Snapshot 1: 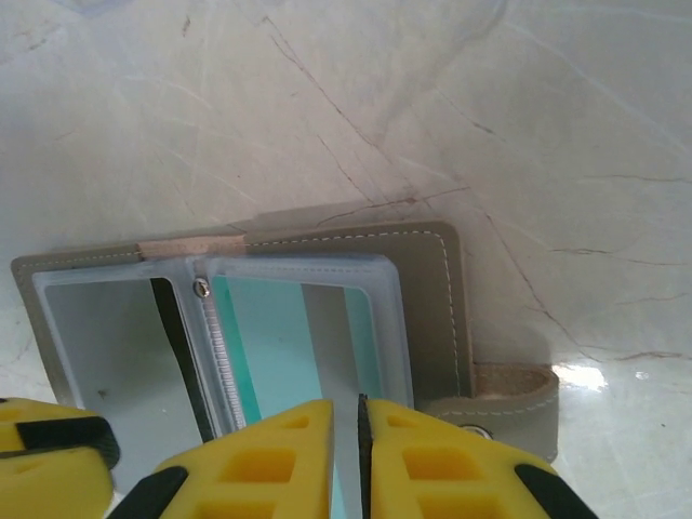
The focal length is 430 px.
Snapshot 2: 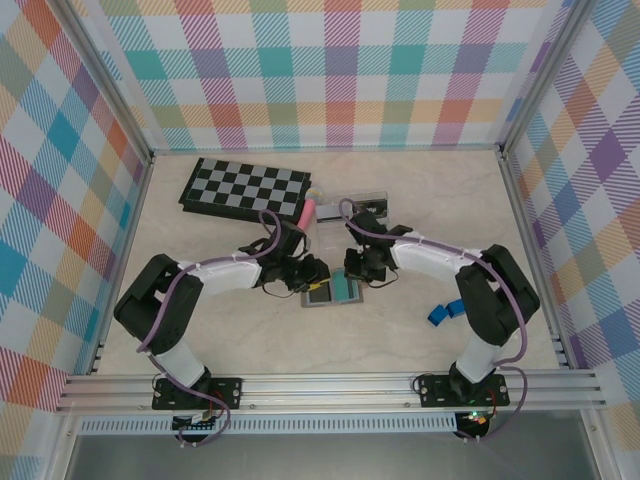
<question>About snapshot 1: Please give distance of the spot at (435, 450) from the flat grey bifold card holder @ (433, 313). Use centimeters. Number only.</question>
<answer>4.4</answer>
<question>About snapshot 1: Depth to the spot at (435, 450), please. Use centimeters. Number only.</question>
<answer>6.9</answer>
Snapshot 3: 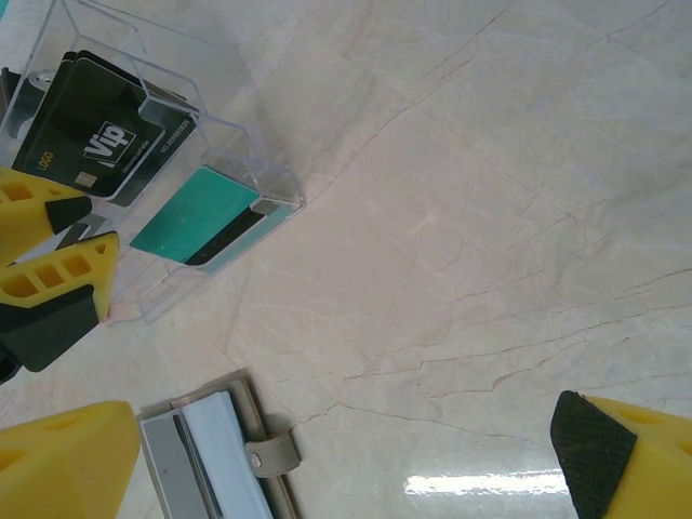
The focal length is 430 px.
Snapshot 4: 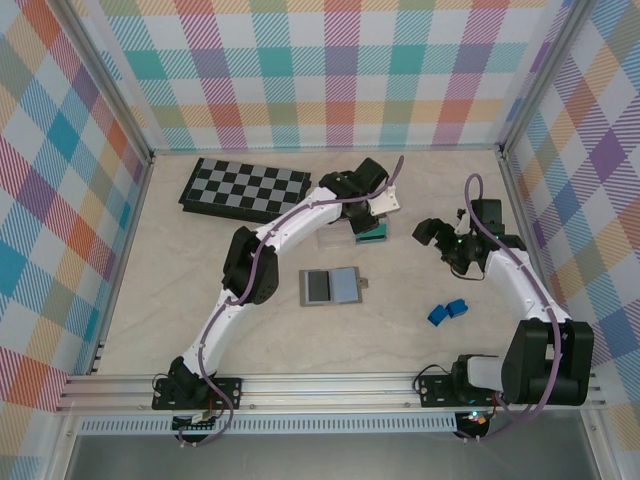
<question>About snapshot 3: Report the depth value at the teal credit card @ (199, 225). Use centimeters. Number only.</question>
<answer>23.8</answer>
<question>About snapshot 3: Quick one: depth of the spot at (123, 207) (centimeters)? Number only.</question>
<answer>25.6</answer>
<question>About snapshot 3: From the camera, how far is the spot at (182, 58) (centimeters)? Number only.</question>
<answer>28.4</answer>
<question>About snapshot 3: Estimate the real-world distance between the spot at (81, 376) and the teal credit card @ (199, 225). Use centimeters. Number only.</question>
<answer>30.7</answer>
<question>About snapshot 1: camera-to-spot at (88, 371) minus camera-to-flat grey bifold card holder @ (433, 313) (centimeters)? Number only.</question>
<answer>4.5</answer>
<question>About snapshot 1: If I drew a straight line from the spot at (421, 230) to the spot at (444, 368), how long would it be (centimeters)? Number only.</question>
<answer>3.6</answer>
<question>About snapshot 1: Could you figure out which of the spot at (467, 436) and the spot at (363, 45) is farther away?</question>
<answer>spot at (363, 45)</answer>
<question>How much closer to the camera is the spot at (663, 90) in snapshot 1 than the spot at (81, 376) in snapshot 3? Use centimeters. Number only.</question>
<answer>35.3</answer>
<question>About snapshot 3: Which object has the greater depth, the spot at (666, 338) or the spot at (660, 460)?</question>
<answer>spot at (666, 338)</answer>
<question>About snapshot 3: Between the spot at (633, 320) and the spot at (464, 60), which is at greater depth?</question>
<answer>spot at (464, 60)</answer>
